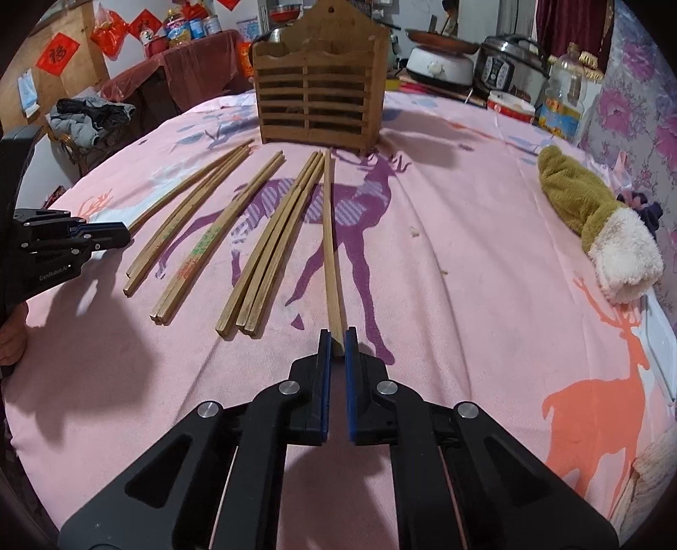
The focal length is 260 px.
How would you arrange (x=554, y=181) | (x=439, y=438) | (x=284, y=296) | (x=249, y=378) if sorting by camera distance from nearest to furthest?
(x=439, y=438)
(x=249, y=378)
(x=284, y=296)
(x=554, y=181)

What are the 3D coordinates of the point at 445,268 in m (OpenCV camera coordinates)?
(0.068, -0.002, 0.157)

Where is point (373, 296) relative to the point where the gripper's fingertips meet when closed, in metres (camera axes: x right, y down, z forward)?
(0.018, -0.022, 0.016)

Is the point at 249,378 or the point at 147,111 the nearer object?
the point at 249,378

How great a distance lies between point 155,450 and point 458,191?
0.27m

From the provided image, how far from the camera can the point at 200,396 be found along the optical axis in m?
0.11

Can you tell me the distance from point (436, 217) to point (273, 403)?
169mm

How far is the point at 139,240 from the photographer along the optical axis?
18.0cm

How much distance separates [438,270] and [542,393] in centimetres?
10.2

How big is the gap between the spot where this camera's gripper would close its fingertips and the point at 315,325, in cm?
1.7

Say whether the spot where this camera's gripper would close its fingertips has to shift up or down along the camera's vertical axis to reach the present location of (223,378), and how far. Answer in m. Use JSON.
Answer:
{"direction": "down", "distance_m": 0.018}

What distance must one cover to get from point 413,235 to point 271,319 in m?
0.11

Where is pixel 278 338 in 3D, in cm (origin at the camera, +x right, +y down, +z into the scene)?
(-3.2, 3.5, 12.9)

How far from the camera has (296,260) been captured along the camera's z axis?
0.538 ft

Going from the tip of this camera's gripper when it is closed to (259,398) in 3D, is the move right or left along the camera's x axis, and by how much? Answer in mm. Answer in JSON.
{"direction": "left", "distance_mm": 26}

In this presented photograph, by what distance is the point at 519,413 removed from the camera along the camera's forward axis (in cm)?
9.6

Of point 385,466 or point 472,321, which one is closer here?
point 385,466

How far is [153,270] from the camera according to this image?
15.8 cm

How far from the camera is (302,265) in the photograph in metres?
0.16

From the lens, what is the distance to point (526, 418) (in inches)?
3.68

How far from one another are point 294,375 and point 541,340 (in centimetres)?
14.5

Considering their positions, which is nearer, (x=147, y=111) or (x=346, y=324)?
(x=346, y=324)

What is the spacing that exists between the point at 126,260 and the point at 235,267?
111 millimetres

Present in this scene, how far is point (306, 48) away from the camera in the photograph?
196mm

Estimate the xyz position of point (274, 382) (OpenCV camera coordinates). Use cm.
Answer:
(-3.1, 5.4, 11.4)

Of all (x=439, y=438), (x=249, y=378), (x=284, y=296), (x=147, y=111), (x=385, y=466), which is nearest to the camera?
(x=439, y=438)

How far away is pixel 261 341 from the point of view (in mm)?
128
